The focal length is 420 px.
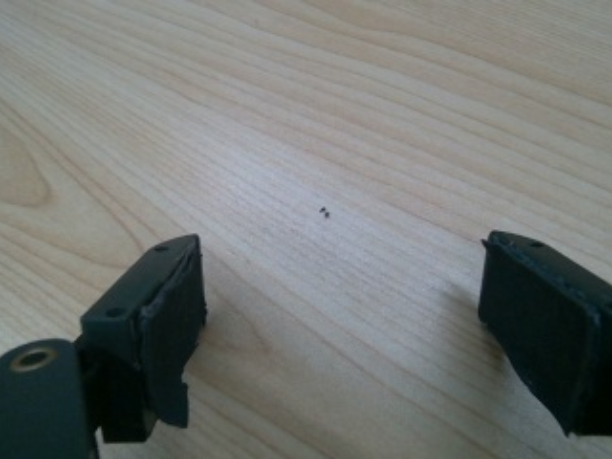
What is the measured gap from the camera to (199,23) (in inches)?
6.45

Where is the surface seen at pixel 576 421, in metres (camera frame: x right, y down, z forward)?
(0.042, 0.030, 0.064)

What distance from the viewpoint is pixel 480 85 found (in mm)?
145

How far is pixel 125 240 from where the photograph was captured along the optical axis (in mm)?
115

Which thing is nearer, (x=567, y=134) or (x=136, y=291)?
(x=136, y=291)

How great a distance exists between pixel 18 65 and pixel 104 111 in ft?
0.146

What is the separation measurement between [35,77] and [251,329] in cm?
12.5

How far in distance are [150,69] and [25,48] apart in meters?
0.051

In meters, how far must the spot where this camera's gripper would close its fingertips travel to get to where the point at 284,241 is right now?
0.017

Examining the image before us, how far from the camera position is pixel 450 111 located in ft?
0.456

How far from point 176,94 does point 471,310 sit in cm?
11.7

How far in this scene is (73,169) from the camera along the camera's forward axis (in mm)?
128

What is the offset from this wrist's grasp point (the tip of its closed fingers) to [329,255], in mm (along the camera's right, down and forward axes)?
(-3, -2, 0)

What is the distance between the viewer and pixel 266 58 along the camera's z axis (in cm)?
15.3

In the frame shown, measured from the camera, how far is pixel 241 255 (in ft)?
0.370

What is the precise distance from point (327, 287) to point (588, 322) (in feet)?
0.195

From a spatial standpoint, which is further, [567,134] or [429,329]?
[567,134]

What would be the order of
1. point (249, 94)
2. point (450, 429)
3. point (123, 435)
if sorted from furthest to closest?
point (249, 94), point (450, 429), point (123, 435)

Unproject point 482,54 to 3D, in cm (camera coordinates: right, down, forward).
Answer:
(6.6, -6.5, 15.4)

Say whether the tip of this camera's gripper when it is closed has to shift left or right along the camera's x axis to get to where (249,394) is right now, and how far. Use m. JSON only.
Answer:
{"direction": "left", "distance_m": 0.023}

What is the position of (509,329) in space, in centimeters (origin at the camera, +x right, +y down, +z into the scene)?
(4.0, 2.0, 8.0)

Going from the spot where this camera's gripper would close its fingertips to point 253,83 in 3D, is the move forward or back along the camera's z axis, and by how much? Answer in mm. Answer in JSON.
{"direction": "forward", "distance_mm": 34}

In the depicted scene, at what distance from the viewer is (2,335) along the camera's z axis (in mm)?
102

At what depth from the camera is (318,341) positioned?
0.101m

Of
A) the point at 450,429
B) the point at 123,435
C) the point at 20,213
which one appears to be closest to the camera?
the point at 123,435

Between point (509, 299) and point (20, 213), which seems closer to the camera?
point (509, 299)

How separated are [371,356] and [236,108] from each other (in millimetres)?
92
